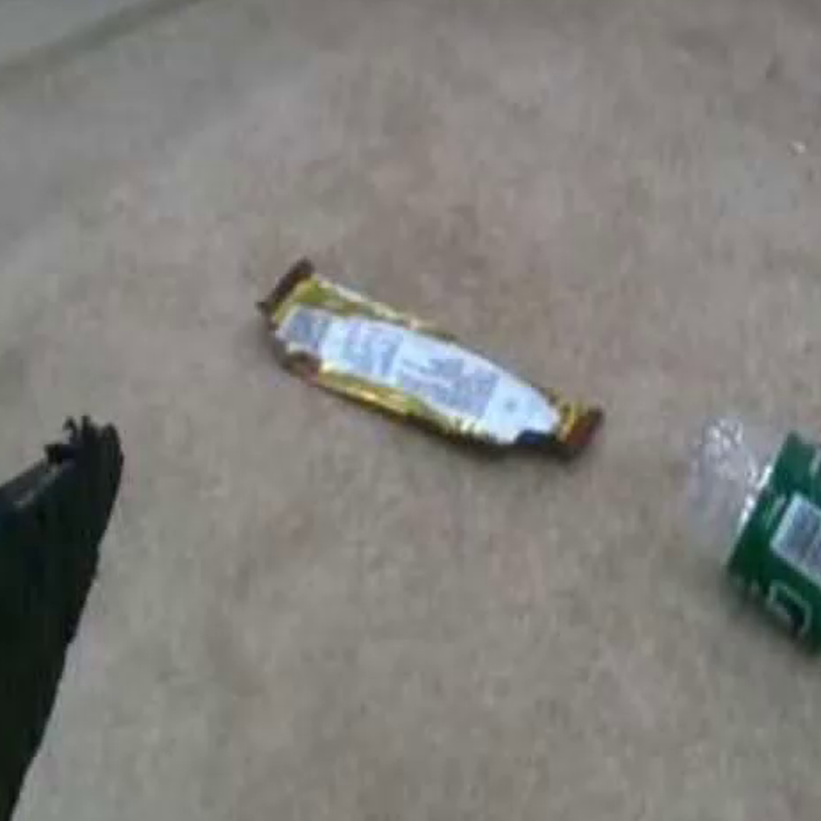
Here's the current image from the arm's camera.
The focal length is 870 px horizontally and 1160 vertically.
How long is it, the yellow-silver snack wrapper? Tell me briefly.
Estimated 8.1 in.
Estimate the distance between the camera and the yellow-silver snack wrapper. Tell me briefly.
19.3 in or so.
